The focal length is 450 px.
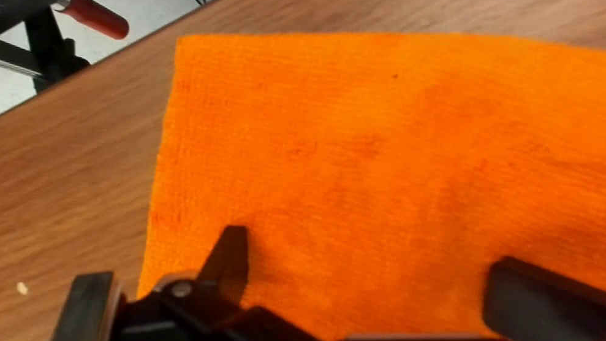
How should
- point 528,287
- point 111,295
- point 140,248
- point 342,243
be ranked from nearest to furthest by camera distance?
point 111,295 < point 528,287 < point 342,243 < point 140,248

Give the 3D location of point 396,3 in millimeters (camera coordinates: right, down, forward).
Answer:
(30, -55, 151)

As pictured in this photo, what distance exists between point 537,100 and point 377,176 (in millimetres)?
52

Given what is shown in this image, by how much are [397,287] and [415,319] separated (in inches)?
0.48

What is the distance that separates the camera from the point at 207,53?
15.2 centimetres

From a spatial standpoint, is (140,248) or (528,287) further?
(140,248)

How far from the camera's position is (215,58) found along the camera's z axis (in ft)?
0.497

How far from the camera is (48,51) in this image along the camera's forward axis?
30.2 centimetres

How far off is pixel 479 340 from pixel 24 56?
30.5 cm

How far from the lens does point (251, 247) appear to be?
6.02 inches

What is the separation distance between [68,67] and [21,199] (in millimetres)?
161

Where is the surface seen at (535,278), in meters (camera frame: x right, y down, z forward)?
(0.064, 0.030, 0.126)

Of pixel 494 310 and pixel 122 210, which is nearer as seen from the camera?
pixel 494 310

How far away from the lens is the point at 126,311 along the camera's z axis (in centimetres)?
10.2

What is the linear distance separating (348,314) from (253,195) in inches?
2.02

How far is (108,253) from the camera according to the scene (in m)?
0.175

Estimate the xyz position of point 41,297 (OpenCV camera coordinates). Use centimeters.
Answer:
(-11.0, 5.3, 18.2)

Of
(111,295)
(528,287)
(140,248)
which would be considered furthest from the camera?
(140,248)

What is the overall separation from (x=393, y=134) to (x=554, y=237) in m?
0.057

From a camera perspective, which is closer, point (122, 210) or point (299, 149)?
point (299, 149)

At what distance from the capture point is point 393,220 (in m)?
0.147

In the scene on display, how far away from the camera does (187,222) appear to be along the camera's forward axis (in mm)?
155

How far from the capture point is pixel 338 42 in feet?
0.488
